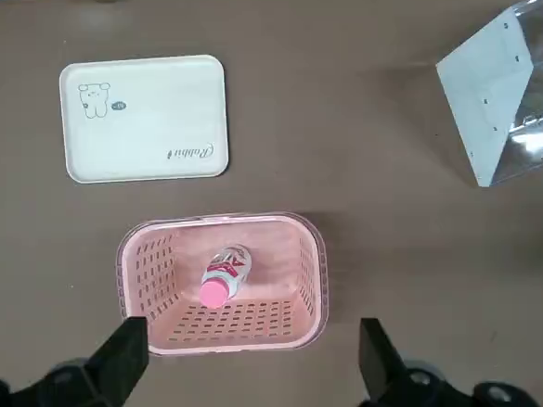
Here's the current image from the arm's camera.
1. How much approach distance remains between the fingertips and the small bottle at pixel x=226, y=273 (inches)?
~13.5 in.
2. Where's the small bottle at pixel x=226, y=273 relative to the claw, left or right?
Left.
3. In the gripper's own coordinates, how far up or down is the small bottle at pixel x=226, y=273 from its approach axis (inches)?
3.5 in down.
